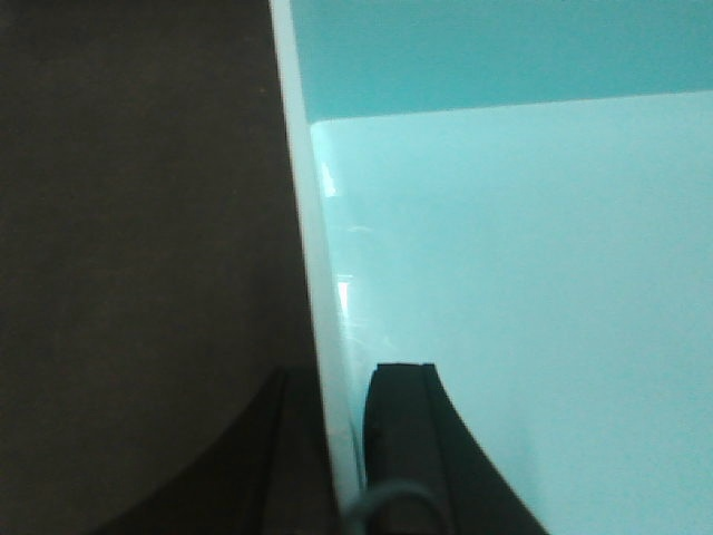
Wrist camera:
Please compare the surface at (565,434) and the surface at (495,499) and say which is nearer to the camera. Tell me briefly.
The nearer one is the surface at (495,499).
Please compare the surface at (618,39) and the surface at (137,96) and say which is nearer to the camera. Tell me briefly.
The nearer one is the surface at (618,39).
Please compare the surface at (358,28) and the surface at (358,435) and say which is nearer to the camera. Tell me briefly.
The nearer one is the surface at (358,435).
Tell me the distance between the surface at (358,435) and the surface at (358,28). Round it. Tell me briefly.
About 14 cm apart.
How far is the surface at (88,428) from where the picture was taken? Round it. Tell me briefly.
It's roughly 42 cm from the lens.
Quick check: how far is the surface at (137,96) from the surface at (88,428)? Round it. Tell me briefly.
Roughly 39 cm.
